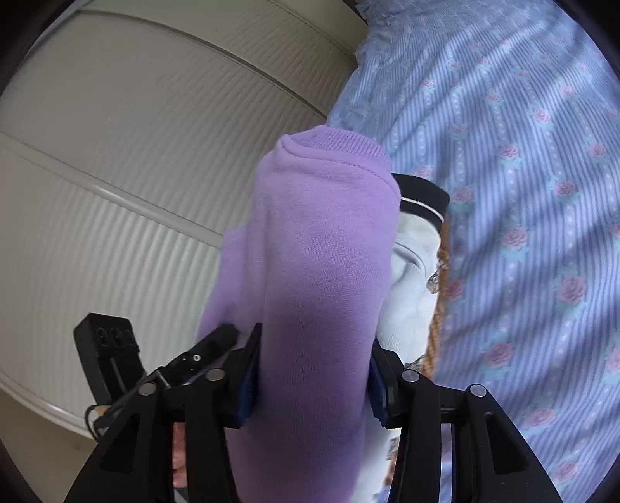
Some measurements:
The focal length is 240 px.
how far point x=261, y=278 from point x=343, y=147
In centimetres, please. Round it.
Around 7 centimetres
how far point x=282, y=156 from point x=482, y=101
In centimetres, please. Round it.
Around 28 centimetres
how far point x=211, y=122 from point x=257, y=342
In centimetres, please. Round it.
Around 98 centimetres
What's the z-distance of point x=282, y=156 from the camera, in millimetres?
Around 108 millimetres
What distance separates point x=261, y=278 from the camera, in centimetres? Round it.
Around 11 centimetres
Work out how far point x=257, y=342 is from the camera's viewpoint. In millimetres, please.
Around 93 millimetres
